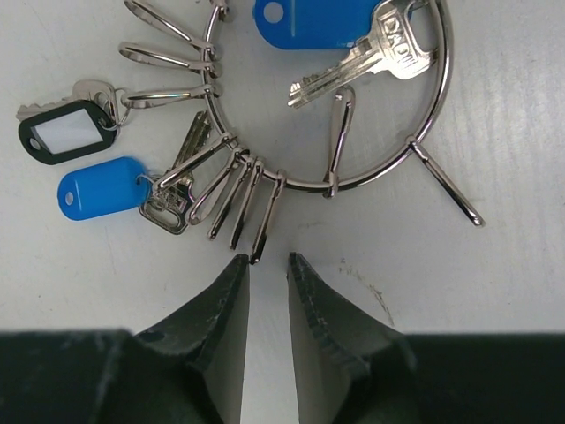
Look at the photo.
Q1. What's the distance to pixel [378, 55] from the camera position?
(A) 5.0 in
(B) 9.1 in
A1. (A)

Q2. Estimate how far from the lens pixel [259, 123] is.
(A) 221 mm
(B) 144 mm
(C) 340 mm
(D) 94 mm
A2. (B)

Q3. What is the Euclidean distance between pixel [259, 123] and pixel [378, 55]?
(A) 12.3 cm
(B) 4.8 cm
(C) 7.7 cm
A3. (B)

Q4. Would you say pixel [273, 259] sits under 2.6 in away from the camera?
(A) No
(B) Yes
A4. (A)

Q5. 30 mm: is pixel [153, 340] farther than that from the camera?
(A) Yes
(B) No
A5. (A)

